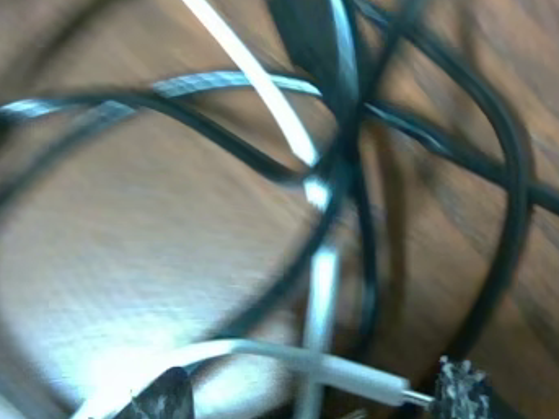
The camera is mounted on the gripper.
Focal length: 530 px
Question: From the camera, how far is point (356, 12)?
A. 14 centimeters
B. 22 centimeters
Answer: A.

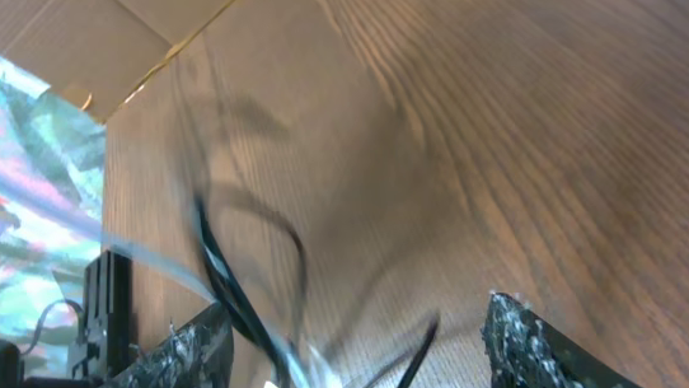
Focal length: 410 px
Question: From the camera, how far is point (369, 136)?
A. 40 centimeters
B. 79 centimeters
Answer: A.

